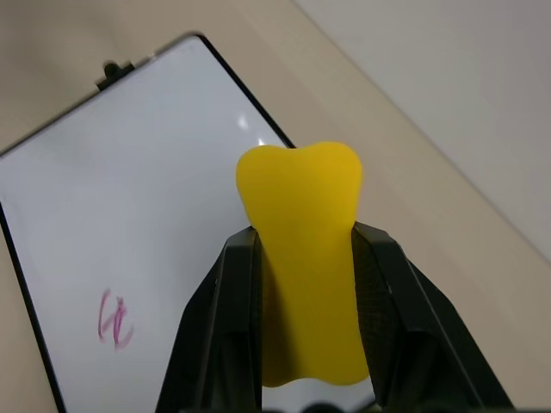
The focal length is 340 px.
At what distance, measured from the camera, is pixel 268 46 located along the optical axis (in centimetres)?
27.9

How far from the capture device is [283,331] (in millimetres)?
91

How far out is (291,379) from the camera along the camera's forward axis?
0.298 feet

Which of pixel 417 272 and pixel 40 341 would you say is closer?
pixel 417 272

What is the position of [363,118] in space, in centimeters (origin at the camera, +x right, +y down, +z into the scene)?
(7.2, -6.8, 26.3)

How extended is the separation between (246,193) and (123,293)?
15.9 centimetres

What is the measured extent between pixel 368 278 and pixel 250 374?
0.109 feet

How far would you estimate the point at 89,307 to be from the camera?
0.219 m

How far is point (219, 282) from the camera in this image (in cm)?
7.1

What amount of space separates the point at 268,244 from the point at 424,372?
48 mm

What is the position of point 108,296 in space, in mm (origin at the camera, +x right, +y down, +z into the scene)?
(-105, 59, 219)

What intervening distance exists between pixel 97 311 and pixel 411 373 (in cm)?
20.9

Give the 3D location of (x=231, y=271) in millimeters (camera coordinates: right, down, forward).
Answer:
(-8, 14, 72)

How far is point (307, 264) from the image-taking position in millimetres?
92

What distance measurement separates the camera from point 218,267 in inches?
3.05

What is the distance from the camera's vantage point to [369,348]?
0.077 metres

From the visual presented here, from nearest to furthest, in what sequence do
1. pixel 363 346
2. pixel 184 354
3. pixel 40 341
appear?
pixel 184 354, pixel 363 346, pixel 40 341

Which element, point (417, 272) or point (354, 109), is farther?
point (354, 109)

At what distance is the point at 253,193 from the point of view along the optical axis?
10.1 cm

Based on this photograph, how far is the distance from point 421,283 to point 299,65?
245 millimetres

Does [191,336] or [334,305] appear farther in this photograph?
[334,305]

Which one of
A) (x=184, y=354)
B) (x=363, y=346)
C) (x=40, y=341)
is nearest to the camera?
(x=184, y=354)
